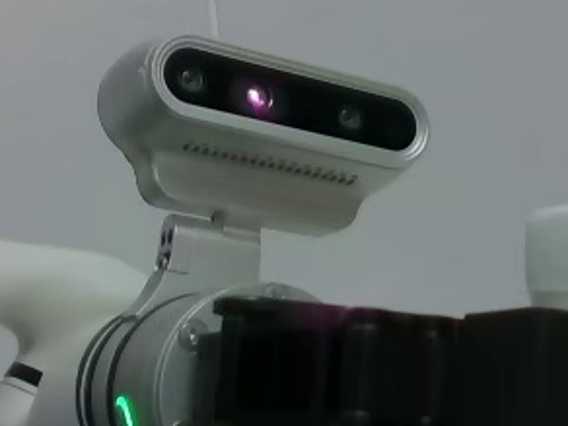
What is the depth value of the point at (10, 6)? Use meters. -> 0.772 meters.
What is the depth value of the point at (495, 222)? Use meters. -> I'd estimate 0.805 meters.
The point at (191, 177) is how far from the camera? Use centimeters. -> That's 33.4 centimeters.
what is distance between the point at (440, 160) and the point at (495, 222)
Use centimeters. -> 5.8 centimeters or so.
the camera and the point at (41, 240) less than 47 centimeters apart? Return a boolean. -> false
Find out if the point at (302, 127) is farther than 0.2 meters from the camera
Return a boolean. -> true
